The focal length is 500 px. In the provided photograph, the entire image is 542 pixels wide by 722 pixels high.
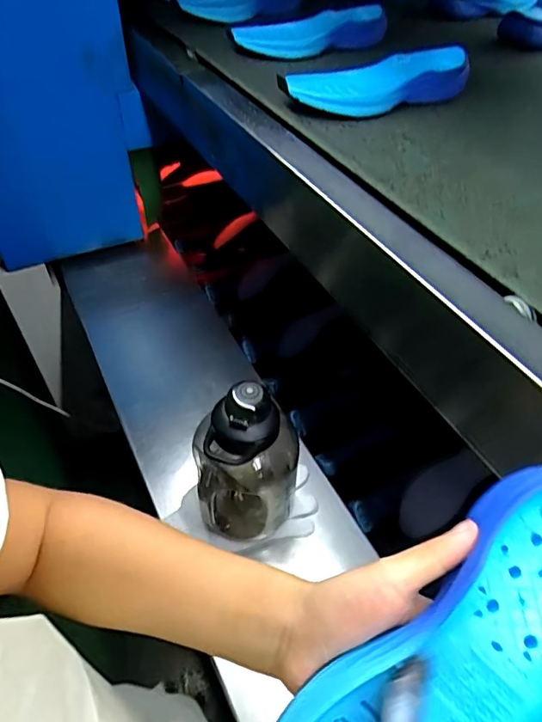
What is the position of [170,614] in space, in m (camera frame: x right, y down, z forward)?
(-0.056, 0.143, 0.283)

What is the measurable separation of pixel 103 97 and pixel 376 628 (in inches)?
29.25

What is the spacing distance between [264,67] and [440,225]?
0.52 m

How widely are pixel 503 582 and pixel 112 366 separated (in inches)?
31.84

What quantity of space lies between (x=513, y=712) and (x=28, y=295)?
1095mm

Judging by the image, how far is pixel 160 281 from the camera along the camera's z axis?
1.04 metres

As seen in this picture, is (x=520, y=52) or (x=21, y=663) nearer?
(x=21, y=663)

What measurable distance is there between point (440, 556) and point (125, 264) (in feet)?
3.12

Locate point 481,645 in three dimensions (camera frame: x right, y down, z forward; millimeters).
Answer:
(102, 139, 245)

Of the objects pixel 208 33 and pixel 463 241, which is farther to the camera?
pixel 208 33

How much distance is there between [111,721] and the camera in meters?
0.28

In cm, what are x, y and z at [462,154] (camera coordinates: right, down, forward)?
(21.0, -22.7, 55.3)

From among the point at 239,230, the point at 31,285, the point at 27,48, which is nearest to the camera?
the point at 27,48

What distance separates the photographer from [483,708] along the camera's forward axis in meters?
0.24

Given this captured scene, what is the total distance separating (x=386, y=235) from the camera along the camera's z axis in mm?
424

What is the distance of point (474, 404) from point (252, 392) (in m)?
0.32

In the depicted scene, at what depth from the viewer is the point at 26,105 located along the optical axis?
0.70 meters

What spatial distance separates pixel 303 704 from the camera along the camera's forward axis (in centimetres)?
23.6

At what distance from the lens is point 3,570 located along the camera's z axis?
29.1 centimetres

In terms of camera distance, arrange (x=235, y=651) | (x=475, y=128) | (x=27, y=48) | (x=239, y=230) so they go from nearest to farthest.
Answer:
(x=235, y=651), (x=27, y=48), (x=475, y=128), (x=239, y=230)

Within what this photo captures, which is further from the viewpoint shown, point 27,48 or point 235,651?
point 27,48

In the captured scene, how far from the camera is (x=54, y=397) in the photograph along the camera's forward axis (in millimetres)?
1254

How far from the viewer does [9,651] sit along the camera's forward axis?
226mm
